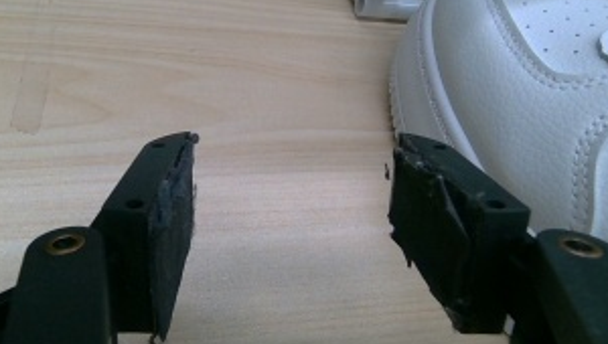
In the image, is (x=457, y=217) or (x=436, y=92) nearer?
(x=457, y=217)

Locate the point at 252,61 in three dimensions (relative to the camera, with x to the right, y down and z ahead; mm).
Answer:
(-22, -48, 186)

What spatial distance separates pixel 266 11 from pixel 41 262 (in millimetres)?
178

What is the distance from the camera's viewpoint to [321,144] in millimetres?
167

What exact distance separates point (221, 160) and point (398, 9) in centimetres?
13.2

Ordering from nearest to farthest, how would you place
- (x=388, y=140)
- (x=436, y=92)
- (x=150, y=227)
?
(x=150, y=227), (x=436, y=92), (x=388, y=140)

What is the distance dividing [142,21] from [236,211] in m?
0.103

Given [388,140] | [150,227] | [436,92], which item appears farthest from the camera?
[388,140]

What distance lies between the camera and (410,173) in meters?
0.095

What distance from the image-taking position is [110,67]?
0.534 feet

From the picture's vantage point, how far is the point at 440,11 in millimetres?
169

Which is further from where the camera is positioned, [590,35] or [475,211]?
[590,35]

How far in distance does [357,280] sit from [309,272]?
0.015 metres

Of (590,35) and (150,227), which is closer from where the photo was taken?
(150,227)

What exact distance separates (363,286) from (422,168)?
5.9 centimetres

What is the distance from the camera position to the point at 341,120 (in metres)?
0.178

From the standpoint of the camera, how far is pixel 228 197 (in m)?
0.143

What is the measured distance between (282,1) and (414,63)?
0.281 ft

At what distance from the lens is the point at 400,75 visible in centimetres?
17.8

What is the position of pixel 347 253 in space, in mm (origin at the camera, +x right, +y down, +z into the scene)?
(13, 26, 143)

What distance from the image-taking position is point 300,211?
0.483ft

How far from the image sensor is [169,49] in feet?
0.582

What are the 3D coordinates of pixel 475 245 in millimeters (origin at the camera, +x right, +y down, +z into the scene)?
(28, 12, 76)
